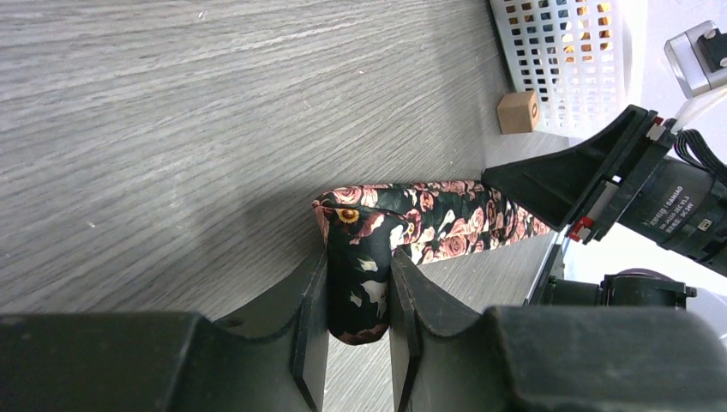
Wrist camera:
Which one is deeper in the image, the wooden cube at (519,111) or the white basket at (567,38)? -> the wooden cube
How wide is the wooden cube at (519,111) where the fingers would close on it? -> 3.6 cm
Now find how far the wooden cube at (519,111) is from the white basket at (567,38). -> 6.9 cm
